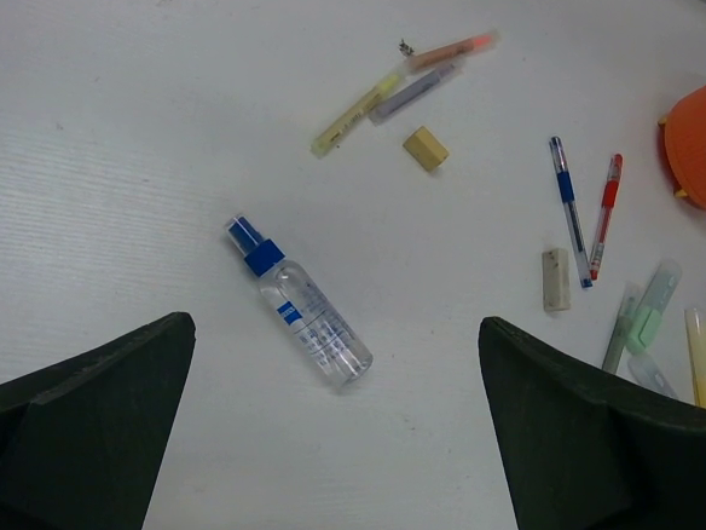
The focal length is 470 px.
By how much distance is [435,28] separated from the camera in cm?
43.4

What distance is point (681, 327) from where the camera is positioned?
0.488 metres

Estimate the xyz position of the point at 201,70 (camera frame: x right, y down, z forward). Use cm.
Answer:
(-10.7, -13.7, 33.3)

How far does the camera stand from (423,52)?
422 mm

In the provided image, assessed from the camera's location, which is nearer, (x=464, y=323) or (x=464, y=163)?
(x=464, y=323)

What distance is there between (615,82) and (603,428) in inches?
22.46

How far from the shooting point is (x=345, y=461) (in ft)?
1.034

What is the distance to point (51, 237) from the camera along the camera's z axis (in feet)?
0.899

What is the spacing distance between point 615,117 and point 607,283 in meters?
0.194

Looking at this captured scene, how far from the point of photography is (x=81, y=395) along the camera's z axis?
89 mm

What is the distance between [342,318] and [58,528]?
239mm

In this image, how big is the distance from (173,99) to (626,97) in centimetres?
48.8

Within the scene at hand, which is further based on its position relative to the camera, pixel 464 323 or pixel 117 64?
pixel 464 323

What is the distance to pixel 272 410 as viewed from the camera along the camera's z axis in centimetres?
30.3

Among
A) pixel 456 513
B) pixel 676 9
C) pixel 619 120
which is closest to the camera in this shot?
pixel 456 513

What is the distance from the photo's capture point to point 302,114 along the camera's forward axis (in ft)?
1.177

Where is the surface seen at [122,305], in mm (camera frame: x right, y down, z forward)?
(-138, 24, 282)

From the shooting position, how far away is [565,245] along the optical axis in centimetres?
44.3

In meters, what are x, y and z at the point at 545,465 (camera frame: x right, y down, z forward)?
(0.040, 0.042, 0.098)

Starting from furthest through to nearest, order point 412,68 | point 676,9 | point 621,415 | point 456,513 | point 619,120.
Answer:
point 676,9, point 619,120, point 412,68, point 456,513, point 621,415

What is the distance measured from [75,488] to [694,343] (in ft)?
1.885

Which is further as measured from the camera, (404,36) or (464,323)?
(404,36)

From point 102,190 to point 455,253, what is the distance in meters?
0.261
